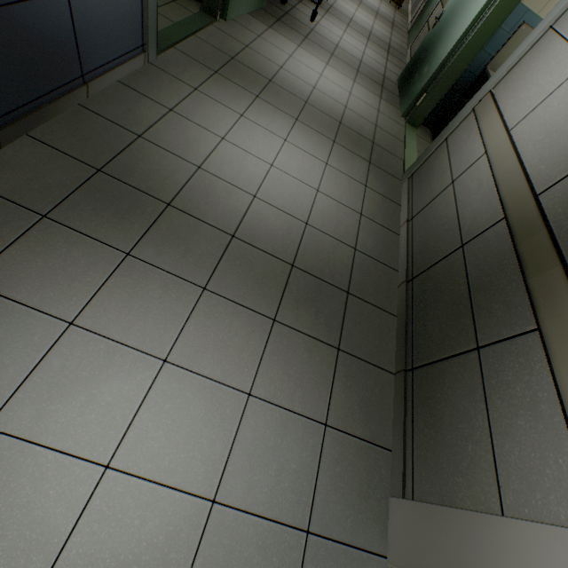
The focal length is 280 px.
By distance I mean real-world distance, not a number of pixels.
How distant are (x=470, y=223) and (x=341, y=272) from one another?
990 mm

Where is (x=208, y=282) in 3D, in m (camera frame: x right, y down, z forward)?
(-0.50, -0.01, 1.86)

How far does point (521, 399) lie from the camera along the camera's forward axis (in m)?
1.25

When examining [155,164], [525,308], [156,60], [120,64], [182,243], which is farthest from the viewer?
[156,60]

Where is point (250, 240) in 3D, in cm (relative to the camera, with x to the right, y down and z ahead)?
(-25, -33, 216)

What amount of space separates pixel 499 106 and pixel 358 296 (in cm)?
198

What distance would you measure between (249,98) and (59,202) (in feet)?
7.56

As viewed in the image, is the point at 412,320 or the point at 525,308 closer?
the point at 525,308

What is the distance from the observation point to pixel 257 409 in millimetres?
1593

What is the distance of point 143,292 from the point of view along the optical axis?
5.47 feet

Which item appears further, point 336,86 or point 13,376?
point 336,86

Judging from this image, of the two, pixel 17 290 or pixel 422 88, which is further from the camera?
pixel 422 88

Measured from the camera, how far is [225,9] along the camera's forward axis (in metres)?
3.64

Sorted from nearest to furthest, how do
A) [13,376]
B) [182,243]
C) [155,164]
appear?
1. [13,376]
2. [182,243]
3. [155,164]

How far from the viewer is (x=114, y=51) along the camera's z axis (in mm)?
2295

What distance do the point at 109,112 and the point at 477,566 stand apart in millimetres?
3455

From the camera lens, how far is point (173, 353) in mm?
1568

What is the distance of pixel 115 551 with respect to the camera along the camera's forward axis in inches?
44.6

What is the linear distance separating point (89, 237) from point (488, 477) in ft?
7.84

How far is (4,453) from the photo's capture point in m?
1.15

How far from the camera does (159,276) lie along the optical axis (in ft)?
5.74

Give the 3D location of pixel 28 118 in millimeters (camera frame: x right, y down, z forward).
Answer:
(-1656, -1074, 1843)

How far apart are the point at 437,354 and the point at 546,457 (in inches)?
29.6
